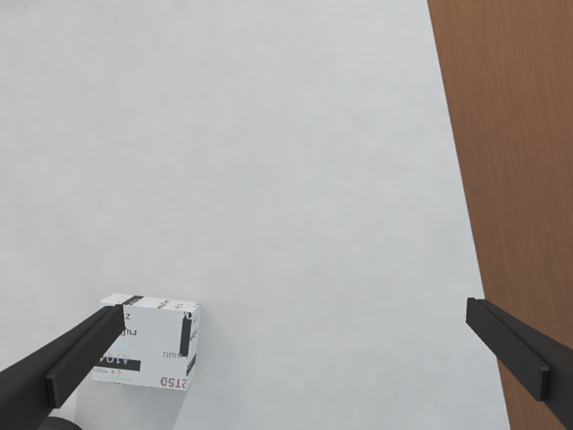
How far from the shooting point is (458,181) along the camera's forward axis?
1.323 ft

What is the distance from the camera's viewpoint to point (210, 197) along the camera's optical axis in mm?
405

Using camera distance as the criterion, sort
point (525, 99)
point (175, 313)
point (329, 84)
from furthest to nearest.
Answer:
point (525, 99) > point (329, 84) > point (175, 313)

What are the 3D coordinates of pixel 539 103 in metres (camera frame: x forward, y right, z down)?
(1.183, 0.676, -0.297)

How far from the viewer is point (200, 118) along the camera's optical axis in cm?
40.3

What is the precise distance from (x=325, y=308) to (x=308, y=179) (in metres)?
0.120

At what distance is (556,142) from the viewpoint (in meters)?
1.186

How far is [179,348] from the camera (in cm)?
37.5

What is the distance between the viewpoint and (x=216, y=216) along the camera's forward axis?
40.6cm

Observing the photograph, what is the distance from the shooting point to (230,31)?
0.401 m

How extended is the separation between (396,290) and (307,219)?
10.5cm

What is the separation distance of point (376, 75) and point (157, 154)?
212mm

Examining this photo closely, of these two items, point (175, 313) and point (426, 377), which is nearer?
point (175, 313)

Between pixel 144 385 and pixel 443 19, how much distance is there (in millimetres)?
1174

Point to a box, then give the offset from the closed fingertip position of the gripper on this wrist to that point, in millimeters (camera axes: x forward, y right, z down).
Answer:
(152, 343), offset (245, -116, 80)

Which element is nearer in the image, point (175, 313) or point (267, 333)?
point (175, 313)

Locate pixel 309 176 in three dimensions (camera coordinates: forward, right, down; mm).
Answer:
(404, 21, -35)

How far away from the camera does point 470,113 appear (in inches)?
46.66
